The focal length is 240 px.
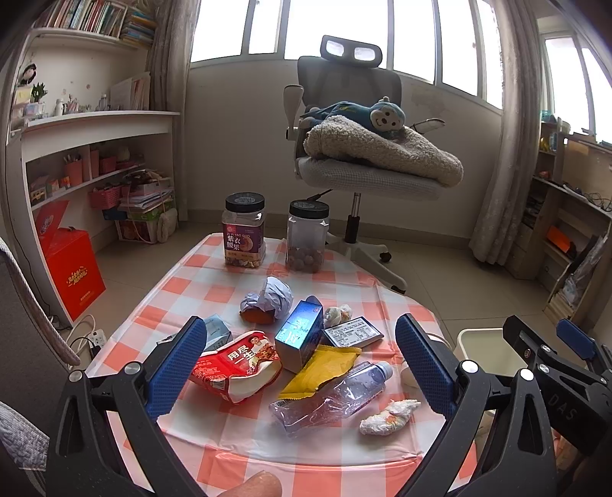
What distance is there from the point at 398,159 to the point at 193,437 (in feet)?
2.509

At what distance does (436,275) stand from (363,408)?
106.5 centimetres

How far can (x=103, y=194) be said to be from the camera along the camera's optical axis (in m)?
0.927

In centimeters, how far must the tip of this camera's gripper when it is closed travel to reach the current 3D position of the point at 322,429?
22.6

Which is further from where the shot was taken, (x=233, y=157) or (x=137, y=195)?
(x=233, y=157)

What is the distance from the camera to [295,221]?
0.528m

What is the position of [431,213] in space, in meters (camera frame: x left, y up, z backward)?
(-0.869, 0.263, -1.393)

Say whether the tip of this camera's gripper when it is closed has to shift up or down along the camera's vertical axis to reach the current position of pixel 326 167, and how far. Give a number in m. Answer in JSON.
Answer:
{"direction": "up", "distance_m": 0.267}

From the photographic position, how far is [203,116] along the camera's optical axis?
3.887 ft

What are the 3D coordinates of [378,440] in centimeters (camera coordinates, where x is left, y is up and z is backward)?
(-10.1, -24.5, -22.4)

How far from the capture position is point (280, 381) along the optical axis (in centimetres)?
31.1

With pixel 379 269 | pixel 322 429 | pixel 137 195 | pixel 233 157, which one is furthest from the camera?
pixel 233 157

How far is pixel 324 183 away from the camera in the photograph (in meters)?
0.610

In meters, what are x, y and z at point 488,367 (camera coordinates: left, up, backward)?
(-0.487, -0.297, -0.412)

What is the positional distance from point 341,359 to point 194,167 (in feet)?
4.755

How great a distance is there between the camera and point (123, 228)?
1.168 m

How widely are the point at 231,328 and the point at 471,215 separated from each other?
5.570 ft

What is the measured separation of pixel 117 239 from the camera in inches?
47.84

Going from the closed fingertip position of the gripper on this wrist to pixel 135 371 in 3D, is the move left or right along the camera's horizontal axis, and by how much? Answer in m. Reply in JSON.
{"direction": "left", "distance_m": 0.058}

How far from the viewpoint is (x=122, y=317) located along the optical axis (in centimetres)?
68.3

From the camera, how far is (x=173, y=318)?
395 mm

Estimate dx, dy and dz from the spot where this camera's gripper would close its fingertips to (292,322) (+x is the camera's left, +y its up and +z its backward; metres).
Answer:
(0.013, -0.070, -0.218)

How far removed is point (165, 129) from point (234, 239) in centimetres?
107.3

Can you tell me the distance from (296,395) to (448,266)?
1.315 meters

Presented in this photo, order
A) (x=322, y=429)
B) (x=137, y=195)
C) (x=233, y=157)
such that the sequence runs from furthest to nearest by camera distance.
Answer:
(x=233, y=157), (x=137, y=195), (x=322, y=429)

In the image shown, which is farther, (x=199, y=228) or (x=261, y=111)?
(x=199, y=228)

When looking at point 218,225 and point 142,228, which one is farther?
point 218,225
